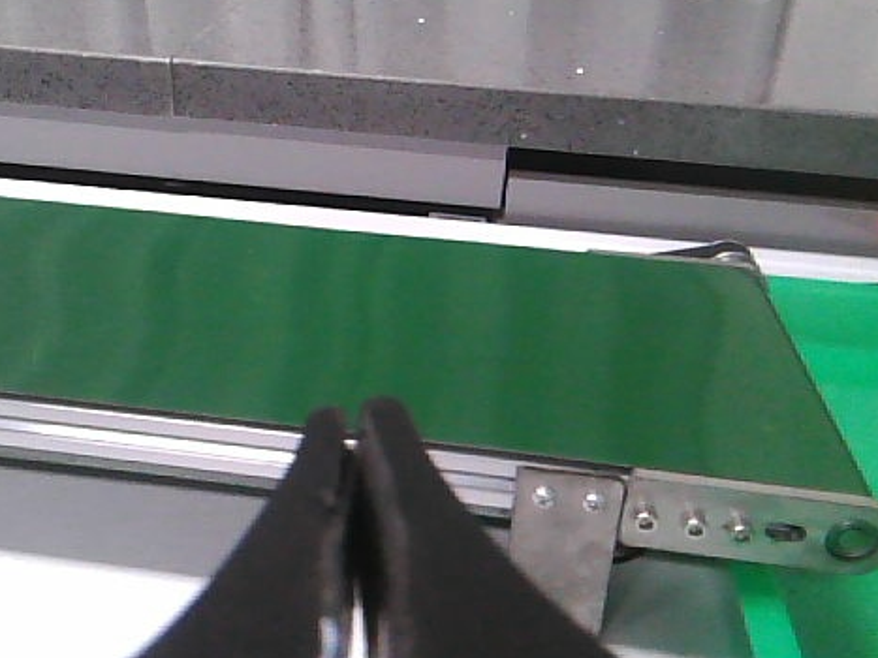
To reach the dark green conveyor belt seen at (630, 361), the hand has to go right.
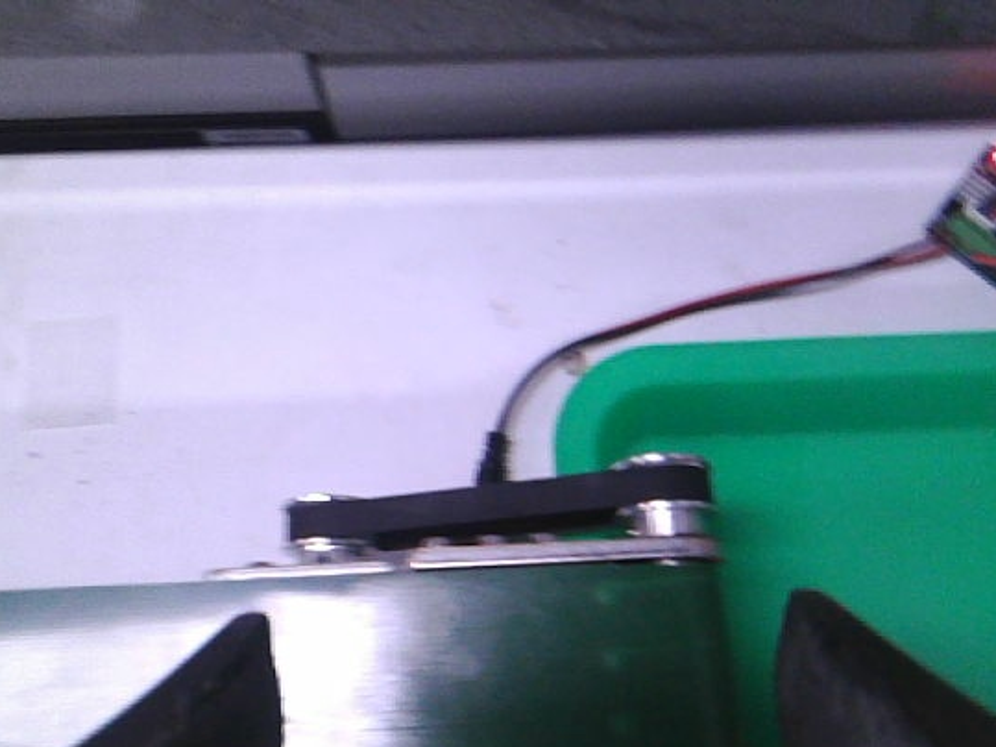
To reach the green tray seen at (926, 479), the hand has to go right.
